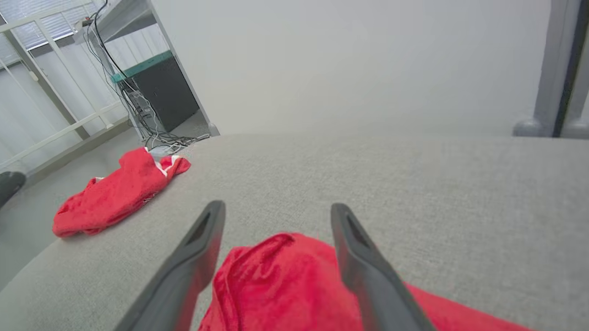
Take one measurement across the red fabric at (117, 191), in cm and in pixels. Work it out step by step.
Actual span ≈ 17.5 cm
Endpoints: (60, 236), (156, 162)
Span in pixels = √((156 - 60)² + (236 - 162)²) = 121 px
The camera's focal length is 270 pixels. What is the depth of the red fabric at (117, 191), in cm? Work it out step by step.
Distance = focal length × actual span / span in pixels = 270 × 17.5 / 121 = 39.0 cm
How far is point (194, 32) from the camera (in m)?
0.816
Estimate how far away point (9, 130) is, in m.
2.194
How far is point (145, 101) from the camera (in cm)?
186.6
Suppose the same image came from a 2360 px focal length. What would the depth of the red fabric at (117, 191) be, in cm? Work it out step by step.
Distance = focal length × actual span / span in pixels = 2360 × 17.5 / 121 = 341.3 cm
